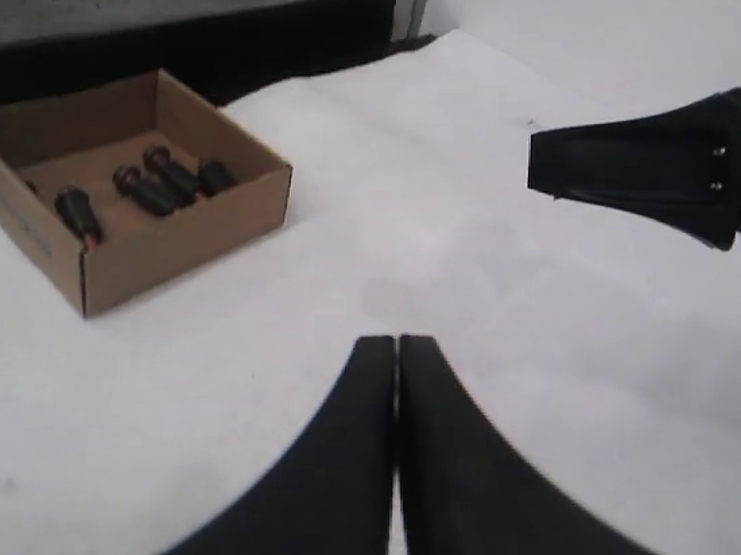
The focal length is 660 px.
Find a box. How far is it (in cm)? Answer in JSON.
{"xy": [55, 143], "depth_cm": 47.5}
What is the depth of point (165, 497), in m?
0.309
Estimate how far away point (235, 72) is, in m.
0.663
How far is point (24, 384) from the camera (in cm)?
33.8
